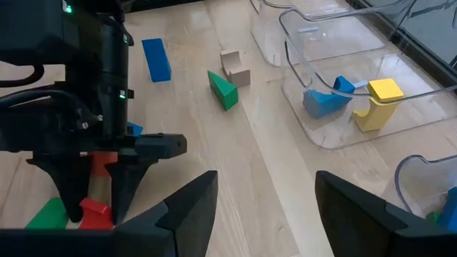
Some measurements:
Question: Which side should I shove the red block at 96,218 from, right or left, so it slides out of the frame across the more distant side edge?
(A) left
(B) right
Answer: A

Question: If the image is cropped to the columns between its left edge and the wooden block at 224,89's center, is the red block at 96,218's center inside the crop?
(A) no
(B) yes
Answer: B

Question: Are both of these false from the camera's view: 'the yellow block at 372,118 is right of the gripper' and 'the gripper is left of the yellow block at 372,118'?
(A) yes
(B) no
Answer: B

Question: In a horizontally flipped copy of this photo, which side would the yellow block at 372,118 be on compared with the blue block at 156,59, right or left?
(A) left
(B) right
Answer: A

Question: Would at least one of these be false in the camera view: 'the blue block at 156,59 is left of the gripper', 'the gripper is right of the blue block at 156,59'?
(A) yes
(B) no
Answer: B

